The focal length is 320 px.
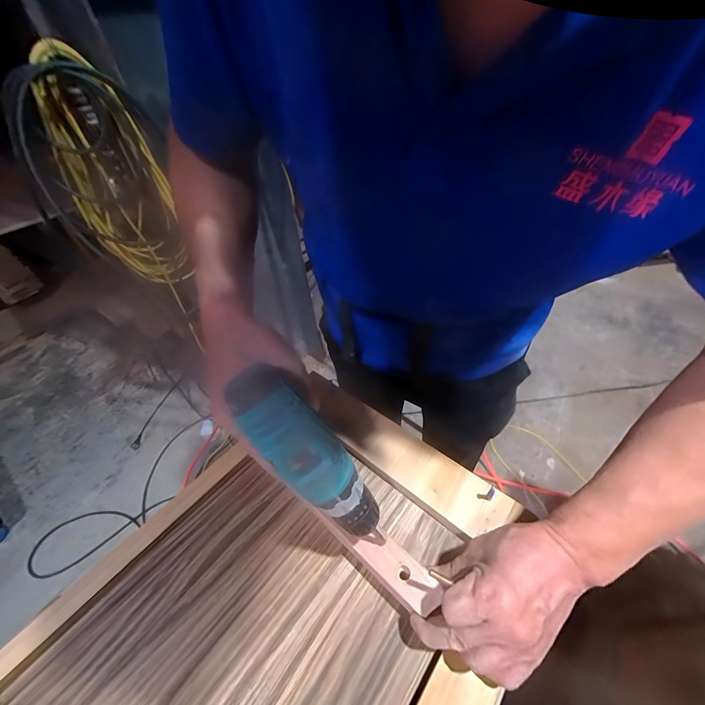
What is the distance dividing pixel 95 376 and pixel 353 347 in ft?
6.950

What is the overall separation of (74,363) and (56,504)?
1040 mm

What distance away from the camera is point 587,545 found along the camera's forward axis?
26.0 cm

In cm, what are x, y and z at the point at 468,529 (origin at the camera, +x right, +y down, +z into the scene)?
(13.1, 20.0, 35.8)

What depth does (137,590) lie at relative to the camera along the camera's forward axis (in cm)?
36.4

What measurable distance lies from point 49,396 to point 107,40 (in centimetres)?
200.7

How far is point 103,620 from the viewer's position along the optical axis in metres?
0.349

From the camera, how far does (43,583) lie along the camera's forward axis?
1.157 meters

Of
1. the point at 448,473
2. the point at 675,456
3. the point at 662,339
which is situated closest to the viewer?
the point at 675,456

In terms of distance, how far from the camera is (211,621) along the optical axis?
0.337 meters

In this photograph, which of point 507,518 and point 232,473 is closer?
point 507,518

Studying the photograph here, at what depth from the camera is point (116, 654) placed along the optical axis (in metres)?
0.327

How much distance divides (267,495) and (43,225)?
2408 mm

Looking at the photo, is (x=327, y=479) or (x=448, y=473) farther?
(x=448, y=473)

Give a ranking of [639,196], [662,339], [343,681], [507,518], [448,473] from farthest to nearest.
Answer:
1. [662,339]
2. [448,473]
3. [507,518]
4. [343,681]
5. [639,196]

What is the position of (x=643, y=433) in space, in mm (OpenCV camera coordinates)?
(246, 68, 269)

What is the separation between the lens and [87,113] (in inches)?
30.40

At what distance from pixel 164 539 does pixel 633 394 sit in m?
1.775

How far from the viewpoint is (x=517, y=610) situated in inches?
9.48

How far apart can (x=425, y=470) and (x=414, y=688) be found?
0.655ft

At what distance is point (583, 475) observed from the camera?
46.07 inches

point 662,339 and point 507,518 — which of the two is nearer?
point 507,518

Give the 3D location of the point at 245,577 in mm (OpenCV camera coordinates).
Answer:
(-122, 256, 361)
